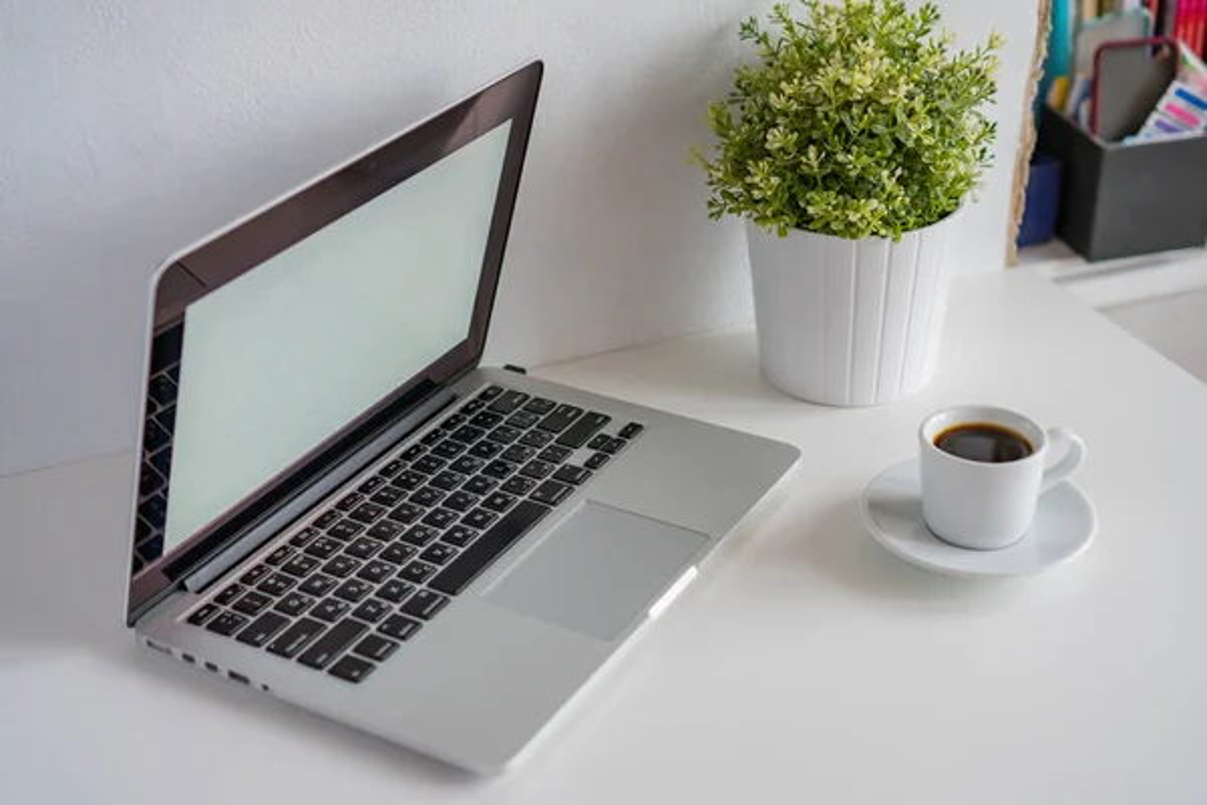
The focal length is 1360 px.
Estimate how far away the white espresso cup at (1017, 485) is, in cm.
86.6
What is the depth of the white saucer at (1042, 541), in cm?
88.4
